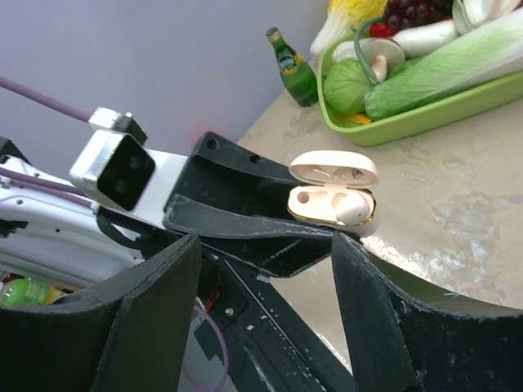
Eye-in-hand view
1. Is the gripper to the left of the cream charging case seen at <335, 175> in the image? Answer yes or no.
Yes
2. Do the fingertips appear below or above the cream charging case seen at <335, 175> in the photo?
Below
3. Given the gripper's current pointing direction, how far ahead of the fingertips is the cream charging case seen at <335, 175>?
0.050m
